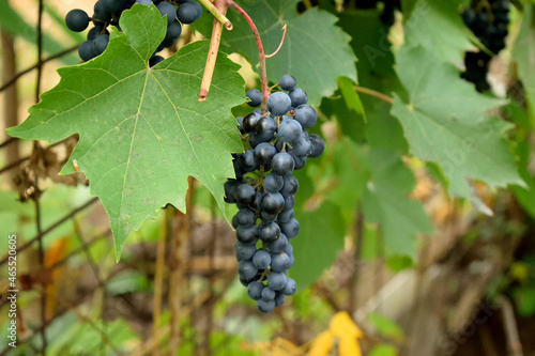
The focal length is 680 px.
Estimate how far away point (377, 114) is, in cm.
67.9
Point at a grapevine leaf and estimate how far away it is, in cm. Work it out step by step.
Location: (143, 122)
Edges: (32, 107), (238, 137)
Apparent size = sqrt((238 - 32)^2 + (137 - 107)^2) = 208 px
True size: about 13.6 cm
Depth = focal length * true size / apparent size = 680 * 13.6 / 208 = 44.5 cm
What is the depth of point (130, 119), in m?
0.45
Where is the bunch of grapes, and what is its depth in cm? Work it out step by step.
Location: (270, 190)
Edges: (259, 308), (283, 77)
Apparent size = sqrt((283 - 259)^2 + (308 - 77)^2) = 232 px
True size: about 15.6 cm
Depth = focal length * true size / apparent size = 680 * 15.6 / 232 = 45.7 cm
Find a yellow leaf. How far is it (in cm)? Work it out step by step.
Location: (345, 326)
Edges: (332, 319), (362, 337)
Apparent size = sqrt((362 - 332)^2 + (337 - 319)^2) = 35 px
True size: about 4.4 cm
Depth = focal length * true size / apparent size = 680 * 4.4 / 35 = 85.5 cm
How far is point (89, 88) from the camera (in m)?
0.44
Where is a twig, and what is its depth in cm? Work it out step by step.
Location: (375, 94)
Edges: (354, 87), (393, 101)
Apparent size = sqrt((393 - 354)^2 + (101 - 87)^2) = 41 px
True size: about 3.7 cm
Depth = focal length * true size / apparent size = 680 * 3.7 / 41 = 61.4 cm
